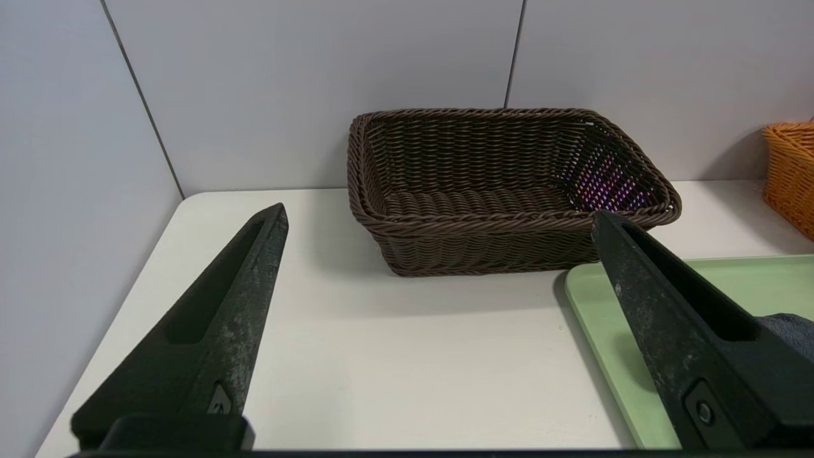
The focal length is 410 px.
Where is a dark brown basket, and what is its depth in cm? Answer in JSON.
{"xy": [481, 185], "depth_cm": 51.9}
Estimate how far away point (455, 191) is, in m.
0.52
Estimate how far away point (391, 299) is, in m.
0.40
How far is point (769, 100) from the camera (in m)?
0.50
